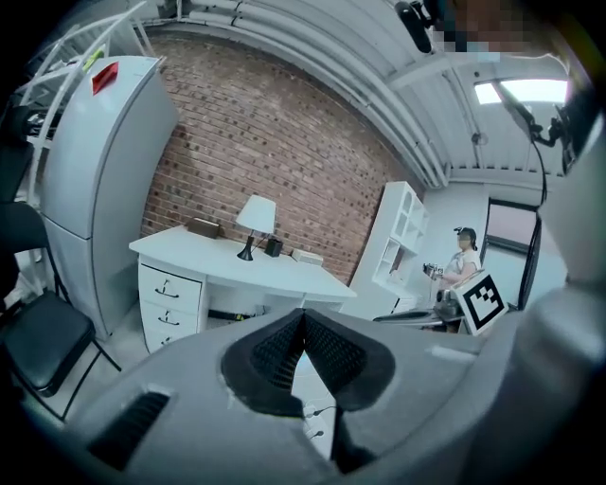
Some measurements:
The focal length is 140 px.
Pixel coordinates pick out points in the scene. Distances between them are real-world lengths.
### So how far is the spot at x=377, y=163 from the spot at x=305, y=198? A rough figure will do.
42 inches or so.

### Quick sanity check: the spot at x=352, y=144 more than 100 inches out from the camera?
no

### Estimate the camera's range to the spot at x=266, y=290. A rough figure will do.
That's 24 inches.

### does the spot at x=300, y=141 sit closer to the lens than the spot at x=377, y=163 does
yes

### Can you estimate how far the spot at x=266, y=290 is from the spot at x=172, y=235? A rough figure will do.
I'd say 25 inches.

### Let me know the depth of the spot at x=253, y=215. A rough figure will do.
Roughly 27 inches from the viewpoint.

